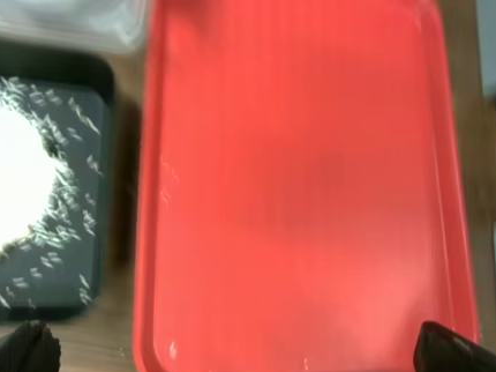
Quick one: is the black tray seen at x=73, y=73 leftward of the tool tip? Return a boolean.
true

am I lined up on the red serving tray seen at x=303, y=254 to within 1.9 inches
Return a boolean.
false

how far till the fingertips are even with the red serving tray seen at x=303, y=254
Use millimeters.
I'd say 197 millimeters.

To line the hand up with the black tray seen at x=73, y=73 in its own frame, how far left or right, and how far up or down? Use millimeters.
It's 122 millimeters left and 41 millimeters up.

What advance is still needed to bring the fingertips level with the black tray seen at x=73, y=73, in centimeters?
About 22.3 centimeters along the axis.

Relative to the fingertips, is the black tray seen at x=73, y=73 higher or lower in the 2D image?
The black tray seen at x=73, y=73 is higher in the 2D image.

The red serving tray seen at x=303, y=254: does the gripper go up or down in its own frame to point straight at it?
Move the gripper down.

